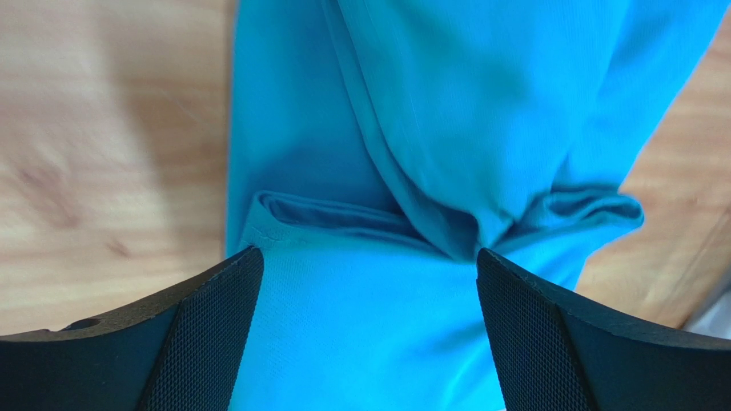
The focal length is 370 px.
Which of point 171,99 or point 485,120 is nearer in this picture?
point 171,99

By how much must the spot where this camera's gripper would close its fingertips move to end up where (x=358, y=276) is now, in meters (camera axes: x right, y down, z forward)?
(-0.005, 0.014, 0.031)

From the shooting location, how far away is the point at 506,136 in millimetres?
168

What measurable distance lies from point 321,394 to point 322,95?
0.561 feet

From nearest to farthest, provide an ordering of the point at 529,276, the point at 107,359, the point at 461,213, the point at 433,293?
the point at 107,359 → the point at 529,276 → the point at 461,213 → the point at 433,293

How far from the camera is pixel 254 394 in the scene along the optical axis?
198 mm

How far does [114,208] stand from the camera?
13.6cm

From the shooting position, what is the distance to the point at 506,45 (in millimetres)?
147

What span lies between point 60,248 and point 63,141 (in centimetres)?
4.3

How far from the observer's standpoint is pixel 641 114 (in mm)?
194

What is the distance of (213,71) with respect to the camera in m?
0.124

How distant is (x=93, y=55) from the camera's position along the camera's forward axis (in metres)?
0.112

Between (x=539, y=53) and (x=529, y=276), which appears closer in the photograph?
(x=529, y=276)

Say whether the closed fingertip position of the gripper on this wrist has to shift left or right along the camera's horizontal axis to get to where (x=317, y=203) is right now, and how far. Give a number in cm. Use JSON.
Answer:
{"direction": "left", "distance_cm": 2.2}

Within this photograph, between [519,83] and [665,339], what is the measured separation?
121 millimetres

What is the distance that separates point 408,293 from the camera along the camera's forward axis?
0.649ft

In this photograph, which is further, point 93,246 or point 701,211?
point 701,211

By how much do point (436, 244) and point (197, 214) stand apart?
0.108m

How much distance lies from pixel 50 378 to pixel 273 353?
0.145m

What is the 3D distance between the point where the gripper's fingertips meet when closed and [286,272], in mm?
41

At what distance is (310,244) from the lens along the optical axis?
0.161 m

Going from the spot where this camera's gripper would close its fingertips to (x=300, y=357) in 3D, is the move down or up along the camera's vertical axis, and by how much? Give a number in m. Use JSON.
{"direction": "down", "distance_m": 0.059}

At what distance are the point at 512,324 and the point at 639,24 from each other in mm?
154

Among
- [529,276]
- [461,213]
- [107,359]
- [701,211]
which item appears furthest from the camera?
[701,211]

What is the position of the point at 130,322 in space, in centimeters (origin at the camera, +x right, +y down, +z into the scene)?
(-4.8, 2.3, 7.4)

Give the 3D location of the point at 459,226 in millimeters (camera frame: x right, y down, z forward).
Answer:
(45, 9, 187)

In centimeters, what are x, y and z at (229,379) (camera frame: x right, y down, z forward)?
(-4.4, 5.3, 11.4)
